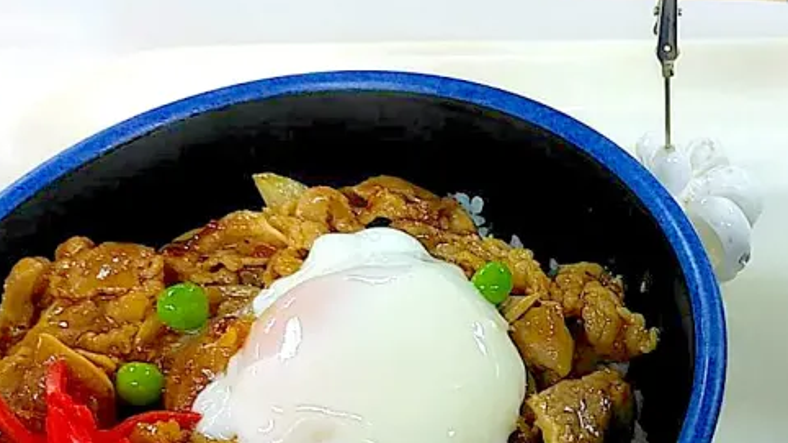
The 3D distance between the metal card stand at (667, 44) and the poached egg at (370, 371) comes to 10.7cm.
